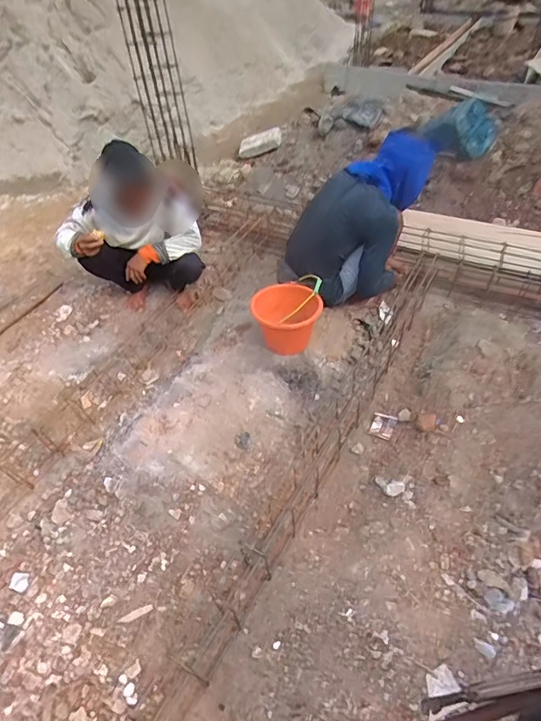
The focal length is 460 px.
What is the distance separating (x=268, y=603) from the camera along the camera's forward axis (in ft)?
4.471

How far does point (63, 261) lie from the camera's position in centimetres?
237.4

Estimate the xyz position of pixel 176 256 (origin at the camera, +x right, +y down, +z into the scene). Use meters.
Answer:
(-0.398, -0.438, 1.952)

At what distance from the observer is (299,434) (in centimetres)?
165.2

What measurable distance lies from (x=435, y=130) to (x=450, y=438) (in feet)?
5.363

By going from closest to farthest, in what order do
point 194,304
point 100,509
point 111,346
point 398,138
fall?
point 100,509 < point 398,138 < point 111,346 < point 194,304

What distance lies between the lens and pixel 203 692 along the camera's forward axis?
47.84 inches

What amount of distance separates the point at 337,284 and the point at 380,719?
1.415 m

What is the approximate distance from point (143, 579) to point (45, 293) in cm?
150.9

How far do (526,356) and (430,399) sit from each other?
441 millimetres

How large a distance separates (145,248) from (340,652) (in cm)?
156.9

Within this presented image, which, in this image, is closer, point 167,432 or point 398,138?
point 167,432

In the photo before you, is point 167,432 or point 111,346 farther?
point 111,346

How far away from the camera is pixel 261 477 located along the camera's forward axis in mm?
1569

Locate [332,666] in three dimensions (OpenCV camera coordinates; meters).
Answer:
(0.159, 0.778, 1.176)

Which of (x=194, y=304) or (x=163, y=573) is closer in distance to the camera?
(x=163, y=573)

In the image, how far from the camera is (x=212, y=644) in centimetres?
129.1

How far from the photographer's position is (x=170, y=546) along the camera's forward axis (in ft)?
4.665

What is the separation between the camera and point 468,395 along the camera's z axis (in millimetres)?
1672

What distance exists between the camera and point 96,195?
71.60 inches

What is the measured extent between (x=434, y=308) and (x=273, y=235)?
98.4cm

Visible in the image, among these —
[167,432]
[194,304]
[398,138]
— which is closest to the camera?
[167,432]

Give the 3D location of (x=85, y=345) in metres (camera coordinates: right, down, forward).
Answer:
(-0.801, -0.064, 2.002)
